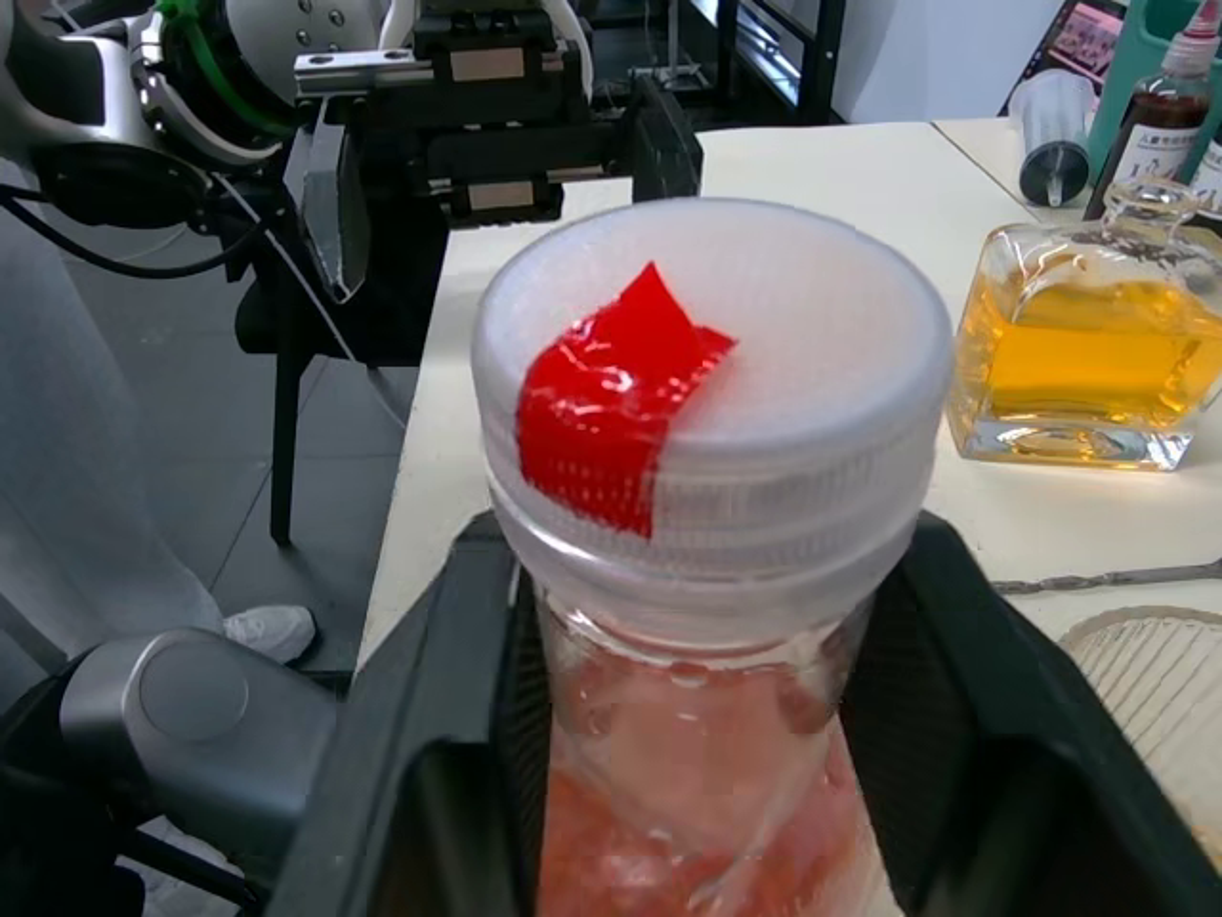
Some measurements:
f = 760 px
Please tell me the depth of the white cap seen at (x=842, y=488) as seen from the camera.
2 in
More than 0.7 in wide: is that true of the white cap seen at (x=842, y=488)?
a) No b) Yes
b
